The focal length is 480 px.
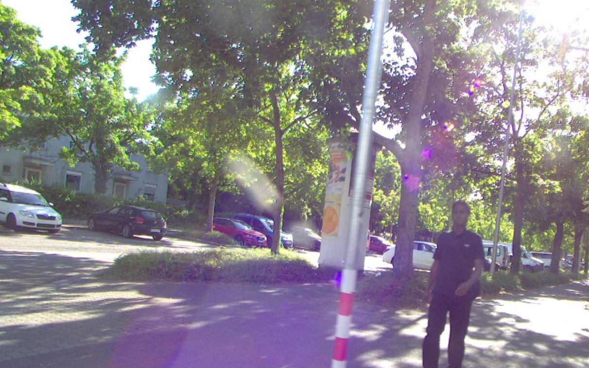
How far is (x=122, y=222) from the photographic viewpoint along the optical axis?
73.0 ft

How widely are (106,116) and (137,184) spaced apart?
18.6 metres

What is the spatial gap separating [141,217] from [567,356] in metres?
19.8

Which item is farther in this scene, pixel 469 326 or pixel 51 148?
pixel 51 148

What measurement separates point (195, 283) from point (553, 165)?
2290 cm

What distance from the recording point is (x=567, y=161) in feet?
81.9

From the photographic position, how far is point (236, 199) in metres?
49.3

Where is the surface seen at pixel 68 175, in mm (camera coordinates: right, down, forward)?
(-17392, -478, 40597)

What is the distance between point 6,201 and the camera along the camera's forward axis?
19.5 metres

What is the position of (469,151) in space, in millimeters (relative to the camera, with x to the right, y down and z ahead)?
(7225, -1303, 19247)

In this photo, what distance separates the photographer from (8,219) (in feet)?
63.4

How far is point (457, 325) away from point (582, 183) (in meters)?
23.0

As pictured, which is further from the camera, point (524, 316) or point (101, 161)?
point (101, 161)

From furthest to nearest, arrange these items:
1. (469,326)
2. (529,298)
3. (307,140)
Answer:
(307,140)
(529,298)
(469,326)

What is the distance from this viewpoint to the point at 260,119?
15.2m

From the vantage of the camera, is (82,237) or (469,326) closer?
(469,326)

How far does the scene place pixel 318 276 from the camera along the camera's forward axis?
11.4 meters

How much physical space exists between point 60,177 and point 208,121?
30.4m

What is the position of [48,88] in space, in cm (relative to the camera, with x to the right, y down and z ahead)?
(-1232, -453, 2705)

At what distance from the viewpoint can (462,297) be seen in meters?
4.15

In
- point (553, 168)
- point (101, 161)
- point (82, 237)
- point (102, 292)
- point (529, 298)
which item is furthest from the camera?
point (101, 161)

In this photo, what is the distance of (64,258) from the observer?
12.3 metres

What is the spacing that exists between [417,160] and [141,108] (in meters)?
22.9
